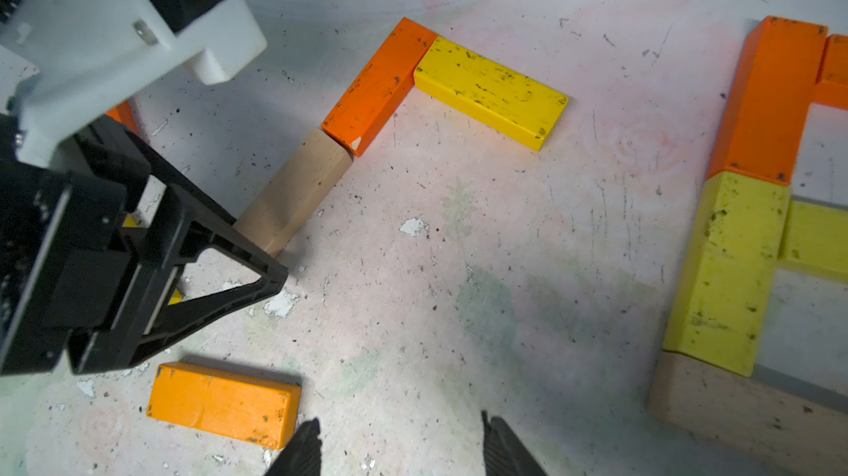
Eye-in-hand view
Which side of the fingers is the yellow bar located at [490, 90] on, and how far over? Use millimetres. Digits only. Count right as positive.
56
vertical offset of the yellow bar located at [490, 90] from the tool axis in the tool frame? Use millimetres. Digits only. Use signs: + is up.
79
Must the end effector translate rightward to align with the loose orange bar located at [225, 404]?
No.
In the direction the gripper is pointing, how far off is the loose orange bar located at [225, 404]? Use millimetres. Digits only.
65
